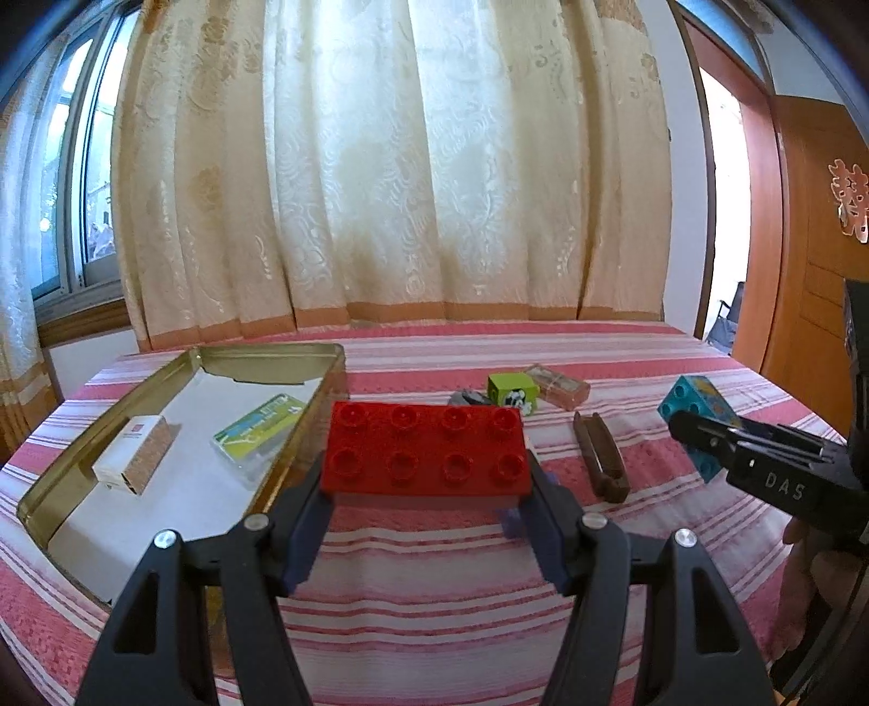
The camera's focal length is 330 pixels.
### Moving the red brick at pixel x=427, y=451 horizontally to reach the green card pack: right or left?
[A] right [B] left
B

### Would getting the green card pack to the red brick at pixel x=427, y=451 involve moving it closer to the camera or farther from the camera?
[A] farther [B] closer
B

